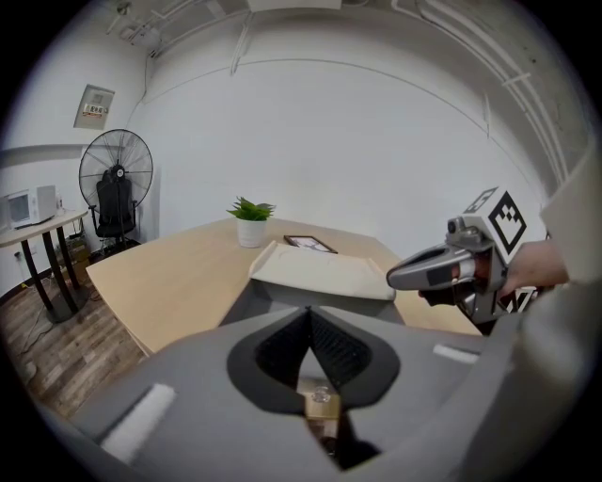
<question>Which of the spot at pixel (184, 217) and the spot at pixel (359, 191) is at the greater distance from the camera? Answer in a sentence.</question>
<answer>That's the spot at pixel (184, 217).</answer>
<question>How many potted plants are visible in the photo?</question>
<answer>One potted plant</answer>
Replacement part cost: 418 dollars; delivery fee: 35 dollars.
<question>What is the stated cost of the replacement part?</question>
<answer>418 dollars</answer>
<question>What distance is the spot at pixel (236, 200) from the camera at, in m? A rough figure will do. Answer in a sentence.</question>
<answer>Its depth is about 1.07m.</answer>
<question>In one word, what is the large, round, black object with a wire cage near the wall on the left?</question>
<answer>Fan</answer>
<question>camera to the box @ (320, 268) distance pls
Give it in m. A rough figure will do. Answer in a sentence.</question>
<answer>It's roughly 0.27m from the lens.</answer>
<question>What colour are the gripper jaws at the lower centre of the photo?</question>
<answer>The gripper jaws are black.</answer>
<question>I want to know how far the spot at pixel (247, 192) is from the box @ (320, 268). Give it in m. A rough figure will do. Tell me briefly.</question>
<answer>Around 1.01m, point to point.</answer>
